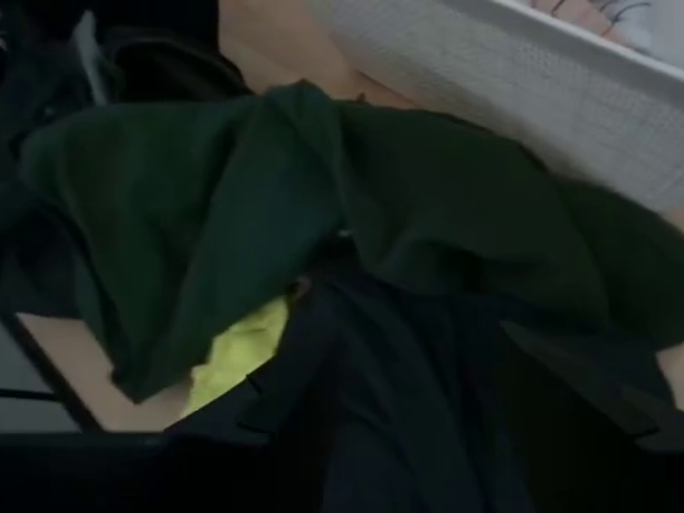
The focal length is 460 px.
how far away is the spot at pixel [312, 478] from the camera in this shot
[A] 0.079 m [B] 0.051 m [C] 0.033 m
A
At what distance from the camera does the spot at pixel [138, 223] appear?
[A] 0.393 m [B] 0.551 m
A
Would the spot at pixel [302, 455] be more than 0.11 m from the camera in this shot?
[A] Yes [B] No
B
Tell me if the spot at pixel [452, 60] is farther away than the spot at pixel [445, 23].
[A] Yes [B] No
A
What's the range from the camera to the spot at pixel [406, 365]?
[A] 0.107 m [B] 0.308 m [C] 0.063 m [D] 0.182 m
B
